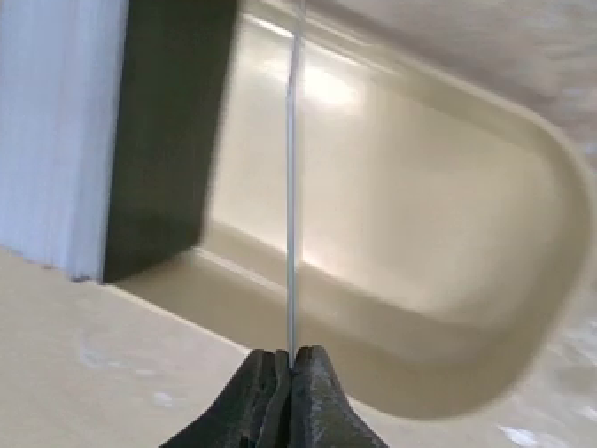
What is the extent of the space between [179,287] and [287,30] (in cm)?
9.1

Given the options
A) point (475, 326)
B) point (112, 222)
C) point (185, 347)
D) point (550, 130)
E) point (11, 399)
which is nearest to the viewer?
point (112, 222)

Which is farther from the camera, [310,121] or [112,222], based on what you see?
[310,121]

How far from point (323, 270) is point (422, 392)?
0.054 meters

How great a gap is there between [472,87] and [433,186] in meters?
0.034

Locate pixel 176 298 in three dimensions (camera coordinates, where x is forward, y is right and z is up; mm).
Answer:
(249, -39, -24)

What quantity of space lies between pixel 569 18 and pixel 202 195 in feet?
0.429

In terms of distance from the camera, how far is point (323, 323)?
265mm

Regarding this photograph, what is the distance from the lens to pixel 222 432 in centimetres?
9.6

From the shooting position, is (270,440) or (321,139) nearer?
(270,440)

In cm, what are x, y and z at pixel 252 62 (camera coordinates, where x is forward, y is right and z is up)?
(25.2, -1.5, 5.3)

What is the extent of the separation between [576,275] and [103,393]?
0.599 feet

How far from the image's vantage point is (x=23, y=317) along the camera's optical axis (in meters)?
0.297

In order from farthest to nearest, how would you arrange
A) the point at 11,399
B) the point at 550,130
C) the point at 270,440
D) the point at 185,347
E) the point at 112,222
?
the point at 11,399 → the point at 185,347 → the point at 550,130 → the point at 112,222 → the point at 270,440

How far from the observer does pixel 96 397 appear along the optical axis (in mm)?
300

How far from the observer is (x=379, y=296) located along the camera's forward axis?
26.4 cm

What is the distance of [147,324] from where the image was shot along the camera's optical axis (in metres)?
0.288

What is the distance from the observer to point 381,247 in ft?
0.850

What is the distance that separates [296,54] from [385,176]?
4.9 cm

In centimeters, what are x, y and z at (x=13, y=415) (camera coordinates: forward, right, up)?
(31.0, -11.5, -7.7)

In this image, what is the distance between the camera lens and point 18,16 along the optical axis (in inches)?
7.93

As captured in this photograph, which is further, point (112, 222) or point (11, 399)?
point (11, 399)

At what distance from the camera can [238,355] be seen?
0.283m
